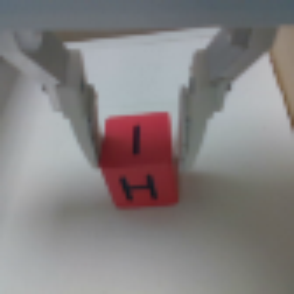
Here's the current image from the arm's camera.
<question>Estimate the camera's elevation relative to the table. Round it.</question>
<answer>17 centimetres.</answer>
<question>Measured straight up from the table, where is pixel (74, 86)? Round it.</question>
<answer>7 centimetres.</answer>
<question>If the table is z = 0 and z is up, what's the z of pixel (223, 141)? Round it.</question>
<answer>0 centimetres.</answer>
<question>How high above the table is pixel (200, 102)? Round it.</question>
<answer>6 centimetres.</answer>
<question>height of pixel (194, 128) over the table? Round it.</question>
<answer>4 centimetres.</answer>
